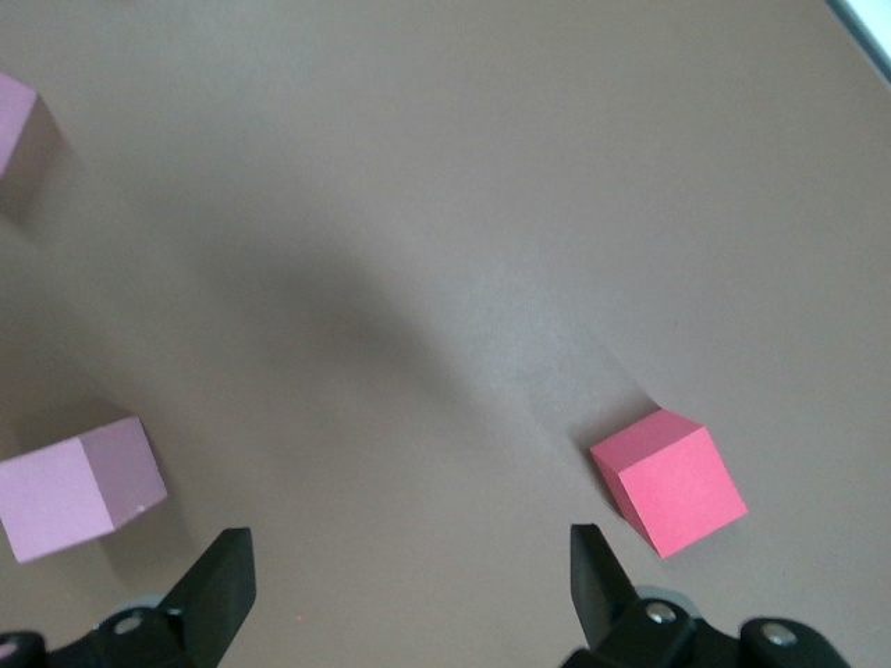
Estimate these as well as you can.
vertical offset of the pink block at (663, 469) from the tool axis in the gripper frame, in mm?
34 millimetres down.
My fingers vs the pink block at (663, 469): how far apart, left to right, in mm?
136 millimetres to the right.
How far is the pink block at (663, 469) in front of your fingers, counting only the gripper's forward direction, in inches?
5.6 inches.
